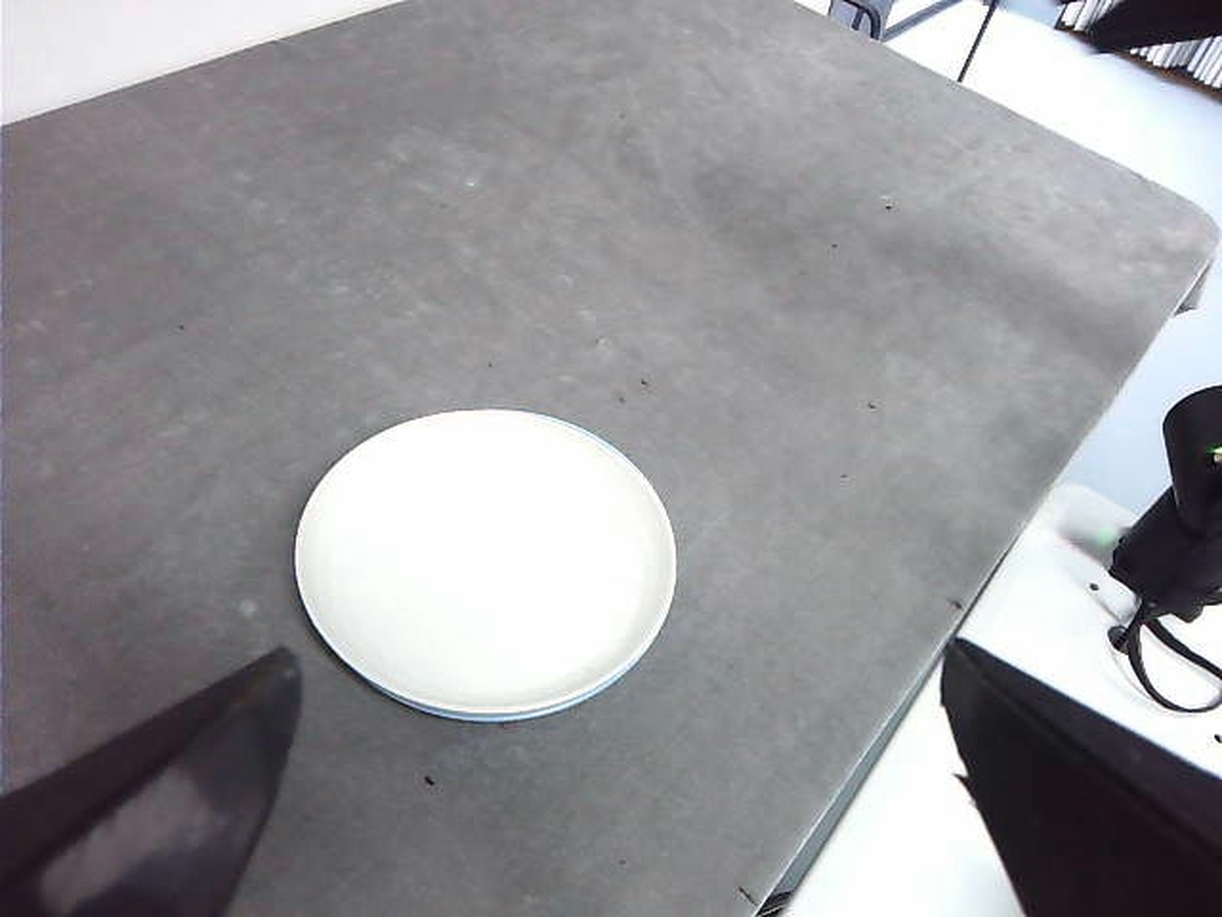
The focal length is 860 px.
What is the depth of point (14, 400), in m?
0.523
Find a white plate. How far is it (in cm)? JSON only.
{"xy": [487, 562], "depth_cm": 49.5}
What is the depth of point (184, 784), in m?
0.095
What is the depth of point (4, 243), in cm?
60.4
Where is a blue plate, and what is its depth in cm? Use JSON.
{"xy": [461, 713], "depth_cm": 43.3}
